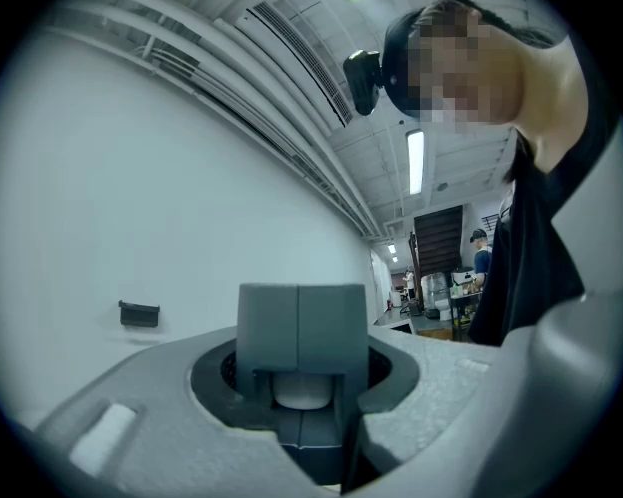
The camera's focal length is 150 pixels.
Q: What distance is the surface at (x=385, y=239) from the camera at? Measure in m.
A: 4.09 m
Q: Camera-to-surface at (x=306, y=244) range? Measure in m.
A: 1.57 m
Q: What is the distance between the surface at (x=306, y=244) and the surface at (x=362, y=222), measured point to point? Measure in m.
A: 2.05 m
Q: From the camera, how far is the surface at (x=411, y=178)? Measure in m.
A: 1.70 m
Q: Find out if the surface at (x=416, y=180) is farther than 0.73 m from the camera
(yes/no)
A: Yes
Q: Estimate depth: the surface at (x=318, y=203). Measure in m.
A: 2.03 m
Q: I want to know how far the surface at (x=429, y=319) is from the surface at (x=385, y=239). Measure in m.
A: 2.36 m
